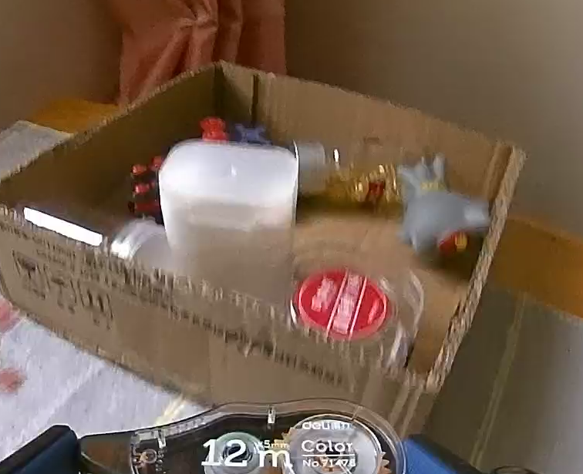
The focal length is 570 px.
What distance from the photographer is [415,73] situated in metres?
0.919

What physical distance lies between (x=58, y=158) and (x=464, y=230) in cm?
24.6

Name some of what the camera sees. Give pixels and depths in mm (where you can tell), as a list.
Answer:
- clear correction tape dispenser [261,462]
- red-lidded clear tub [342,300]
- white case [226,220]: 267 mm

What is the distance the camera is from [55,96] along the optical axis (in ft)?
2.513

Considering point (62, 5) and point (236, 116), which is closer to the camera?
point (236, 116)

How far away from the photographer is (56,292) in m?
0.283

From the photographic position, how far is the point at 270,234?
270 millimetres

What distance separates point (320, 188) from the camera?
391 millimetres

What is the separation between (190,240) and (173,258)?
2.0 cm

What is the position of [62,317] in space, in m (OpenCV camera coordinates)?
(-0.124, 0.042, 0.292)

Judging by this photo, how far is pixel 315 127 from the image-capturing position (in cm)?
45.1

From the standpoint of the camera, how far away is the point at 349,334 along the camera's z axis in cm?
25.6

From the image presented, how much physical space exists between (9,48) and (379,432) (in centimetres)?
72.0

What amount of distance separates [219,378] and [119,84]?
0.675 metres

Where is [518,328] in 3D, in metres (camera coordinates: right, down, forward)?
(0.146, 0.055, 0.345)

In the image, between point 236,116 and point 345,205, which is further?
point 236,116

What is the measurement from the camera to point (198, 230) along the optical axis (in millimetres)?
273

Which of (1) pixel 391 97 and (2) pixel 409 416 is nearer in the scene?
(2) pixel 409 416
